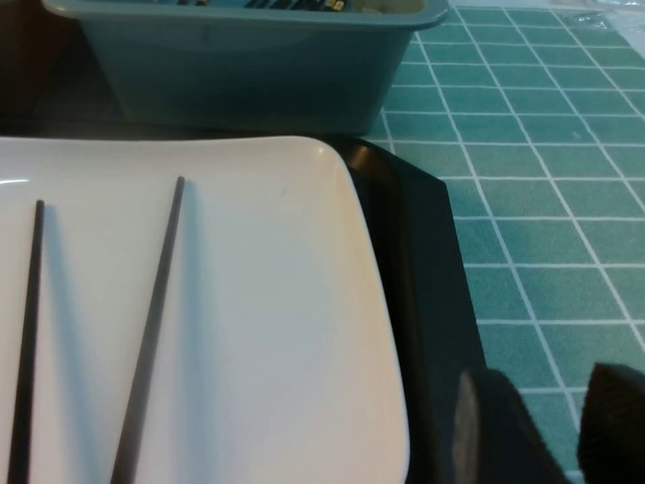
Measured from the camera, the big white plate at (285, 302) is 0.288 m away.
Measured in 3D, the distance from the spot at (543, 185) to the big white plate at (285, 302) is 0.196 m.
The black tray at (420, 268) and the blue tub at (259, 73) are 0.164 m apart.
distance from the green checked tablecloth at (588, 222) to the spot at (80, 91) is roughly 0.337 m
